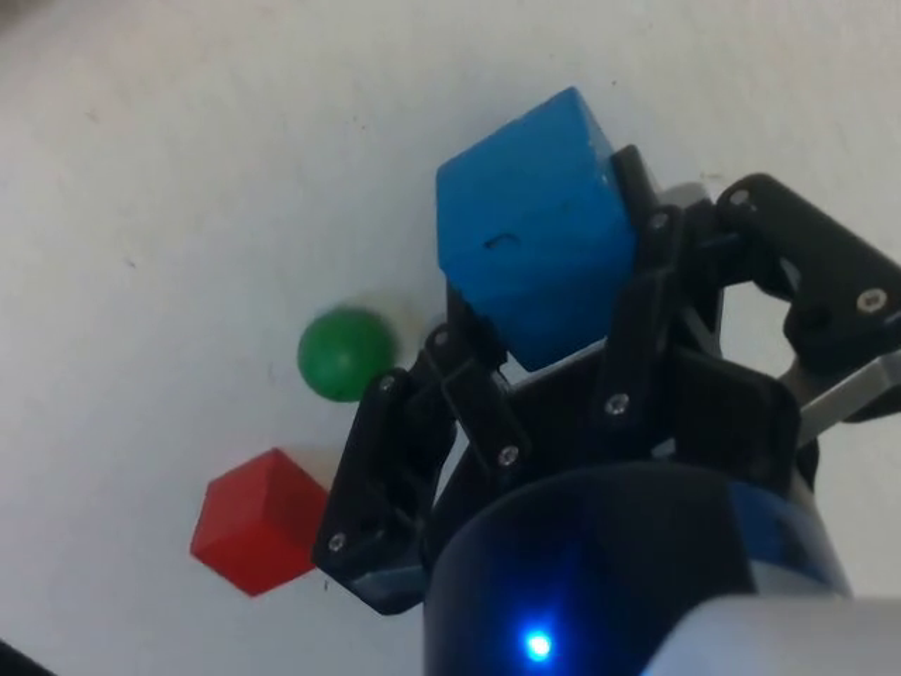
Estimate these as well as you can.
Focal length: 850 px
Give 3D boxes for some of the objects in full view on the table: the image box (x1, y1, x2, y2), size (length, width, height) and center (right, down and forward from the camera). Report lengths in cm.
green ball: [297, 307, 397, 403], [3.8, 3.3, 4.1], [-4.7, 0.1, 39.0] cm

